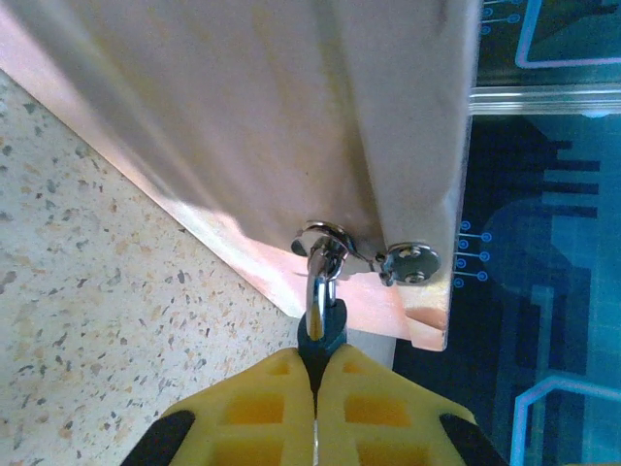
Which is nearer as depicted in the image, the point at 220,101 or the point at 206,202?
the point at 220,101

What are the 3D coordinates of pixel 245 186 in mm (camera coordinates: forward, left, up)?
(88, 15, 11)

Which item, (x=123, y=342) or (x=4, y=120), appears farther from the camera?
(x=123, y=342)

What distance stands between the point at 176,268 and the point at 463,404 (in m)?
0.669

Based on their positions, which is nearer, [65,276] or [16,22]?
[16,22]

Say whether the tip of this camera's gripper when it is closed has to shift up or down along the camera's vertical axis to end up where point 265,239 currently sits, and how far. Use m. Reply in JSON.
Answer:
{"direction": "up", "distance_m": 0.032}

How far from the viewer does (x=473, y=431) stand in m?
0.057

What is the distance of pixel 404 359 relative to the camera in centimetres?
69.8

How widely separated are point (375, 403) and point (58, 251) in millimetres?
79

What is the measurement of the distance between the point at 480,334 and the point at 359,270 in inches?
25.38

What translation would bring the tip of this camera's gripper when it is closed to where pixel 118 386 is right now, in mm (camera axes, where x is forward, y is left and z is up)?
(17, 57, -11)

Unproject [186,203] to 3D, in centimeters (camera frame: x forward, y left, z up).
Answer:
(10.9, 3.6, 0.8)

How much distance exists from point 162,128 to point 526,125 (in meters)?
0.804

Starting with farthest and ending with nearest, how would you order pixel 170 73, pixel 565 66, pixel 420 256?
pixel 565 66
pixel 420 256
pixel 170 73

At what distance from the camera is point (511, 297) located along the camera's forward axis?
0.661 m

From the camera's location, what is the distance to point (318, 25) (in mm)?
46

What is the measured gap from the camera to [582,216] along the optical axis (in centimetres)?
65.2

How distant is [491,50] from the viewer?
0.633 metres

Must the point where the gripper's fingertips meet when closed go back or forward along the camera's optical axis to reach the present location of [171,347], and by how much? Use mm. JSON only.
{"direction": "forward", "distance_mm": 36}

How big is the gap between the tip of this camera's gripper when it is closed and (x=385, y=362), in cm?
51.8

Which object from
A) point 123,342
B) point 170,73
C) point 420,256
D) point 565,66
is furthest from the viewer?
point 565,66

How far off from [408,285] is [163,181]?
0.073 metres

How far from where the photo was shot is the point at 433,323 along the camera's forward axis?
141mm

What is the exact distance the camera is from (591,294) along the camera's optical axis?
621 mm

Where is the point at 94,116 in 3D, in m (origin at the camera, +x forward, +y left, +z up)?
(0.080, 0.046, 0.025)

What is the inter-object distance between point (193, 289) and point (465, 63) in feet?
0.385

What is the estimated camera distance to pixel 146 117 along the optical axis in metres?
0.075
